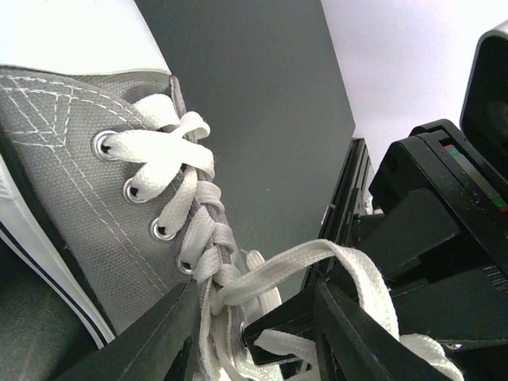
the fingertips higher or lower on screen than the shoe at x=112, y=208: Lower.
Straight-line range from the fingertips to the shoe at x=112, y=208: 5 centimetres.
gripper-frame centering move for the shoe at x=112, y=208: Left by 4 centimetres, up by 3 centimetres.
